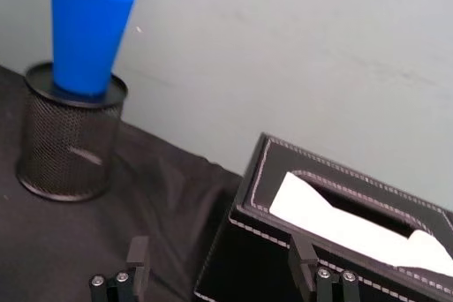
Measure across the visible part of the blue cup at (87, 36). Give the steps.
Physical size ≈ 5.0 cm
Edge pixels: (52, 25), (119, 46)
Size in the image = sqrt((119 - 52)^2 + (46 - 25)^2) = 70 px
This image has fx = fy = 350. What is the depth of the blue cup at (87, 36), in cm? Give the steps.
Depth = focal length * physical size / size in the image = 350 * 5.0 / 70 = 25.0 cm
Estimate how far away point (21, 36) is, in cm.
82.7
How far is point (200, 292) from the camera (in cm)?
24.8
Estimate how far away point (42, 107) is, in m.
0.26
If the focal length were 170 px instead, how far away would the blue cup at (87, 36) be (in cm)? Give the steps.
Depth = focal length * physical size / size in the image = 170 * 5.0 / 70 = 12.1 cm
